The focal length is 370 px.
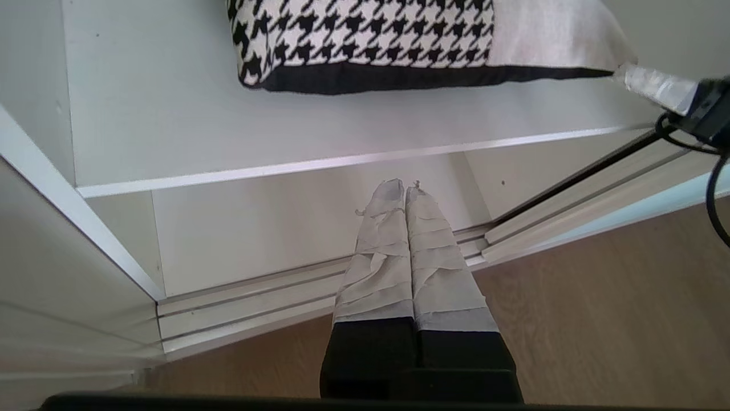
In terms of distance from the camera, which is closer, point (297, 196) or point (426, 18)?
point (426, 18)

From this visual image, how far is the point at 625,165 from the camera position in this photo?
57.9cm

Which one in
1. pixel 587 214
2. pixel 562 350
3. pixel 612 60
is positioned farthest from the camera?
pixel 562 350

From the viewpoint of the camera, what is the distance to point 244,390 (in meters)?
0.691

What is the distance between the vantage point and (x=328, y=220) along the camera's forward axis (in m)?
0.794

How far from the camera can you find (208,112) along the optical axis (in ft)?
1.051

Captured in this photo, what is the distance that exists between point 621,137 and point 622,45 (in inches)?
8.64

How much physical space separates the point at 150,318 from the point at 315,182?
403 millimetres

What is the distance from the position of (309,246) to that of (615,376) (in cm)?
91.6

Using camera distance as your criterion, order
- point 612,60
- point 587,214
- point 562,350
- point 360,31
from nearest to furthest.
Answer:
1. point 360,31
2. point 612,60
3. point 587,214
4. point 562,350

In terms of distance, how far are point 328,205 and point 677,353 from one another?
117.1 cm

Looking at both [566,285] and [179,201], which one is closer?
[179,201]

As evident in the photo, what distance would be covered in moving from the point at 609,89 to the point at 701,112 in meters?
0.251

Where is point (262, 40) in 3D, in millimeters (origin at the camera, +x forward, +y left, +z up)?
(262, 73, 122)

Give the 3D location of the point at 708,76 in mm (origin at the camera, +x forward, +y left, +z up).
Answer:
(476, -444, 176)

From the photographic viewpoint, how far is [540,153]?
0.728 metres

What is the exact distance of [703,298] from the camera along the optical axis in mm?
1238

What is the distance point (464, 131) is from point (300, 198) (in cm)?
44.2

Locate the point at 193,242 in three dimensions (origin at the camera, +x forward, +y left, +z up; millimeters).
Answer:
(676, 313, -55)

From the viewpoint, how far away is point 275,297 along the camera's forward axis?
0.700 m

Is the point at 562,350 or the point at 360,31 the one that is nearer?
the point at 360,31

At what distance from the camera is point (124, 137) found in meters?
0.287

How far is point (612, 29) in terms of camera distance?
40.5cm
